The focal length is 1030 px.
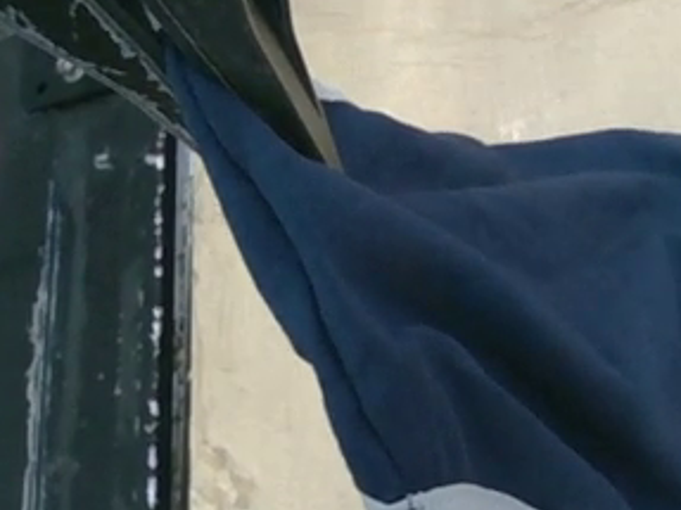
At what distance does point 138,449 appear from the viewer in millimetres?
439

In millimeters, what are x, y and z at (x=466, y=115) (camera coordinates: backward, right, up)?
(-397, 50, 54)

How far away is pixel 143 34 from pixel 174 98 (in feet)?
0.035

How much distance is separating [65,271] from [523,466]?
345 millimetres

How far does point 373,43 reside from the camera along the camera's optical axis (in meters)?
0.431

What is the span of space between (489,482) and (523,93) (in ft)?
0.791

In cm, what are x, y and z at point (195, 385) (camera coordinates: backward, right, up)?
(-43.7, -5.8, -5.4)

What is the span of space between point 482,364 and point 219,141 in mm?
59

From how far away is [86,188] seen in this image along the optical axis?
492 mm

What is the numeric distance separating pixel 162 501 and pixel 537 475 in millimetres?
278

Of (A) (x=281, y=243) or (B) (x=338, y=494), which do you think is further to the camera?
(B) (x=338, y=494)

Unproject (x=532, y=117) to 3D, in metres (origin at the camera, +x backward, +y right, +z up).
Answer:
(-0.381, 0.073, 0.052)

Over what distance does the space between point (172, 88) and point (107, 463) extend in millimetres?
322

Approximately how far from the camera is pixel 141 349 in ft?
1.483

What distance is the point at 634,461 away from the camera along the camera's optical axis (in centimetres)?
20.7

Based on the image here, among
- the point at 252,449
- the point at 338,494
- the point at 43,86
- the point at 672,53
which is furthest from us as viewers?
the point at 43,86

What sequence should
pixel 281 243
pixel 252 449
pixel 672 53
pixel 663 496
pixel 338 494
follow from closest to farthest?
pixel 281 243 < pixel 663 496 < pixel 672 53 < pixel 338 494 < pixel 252 449

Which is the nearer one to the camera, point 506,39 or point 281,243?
point 281,243

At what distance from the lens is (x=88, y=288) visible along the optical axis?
47.7 centimetres

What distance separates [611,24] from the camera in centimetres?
37.3

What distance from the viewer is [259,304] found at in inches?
16.88

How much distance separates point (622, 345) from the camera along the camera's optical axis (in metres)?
0.216

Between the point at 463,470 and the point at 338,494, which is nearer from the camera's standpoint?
the point at 463,470
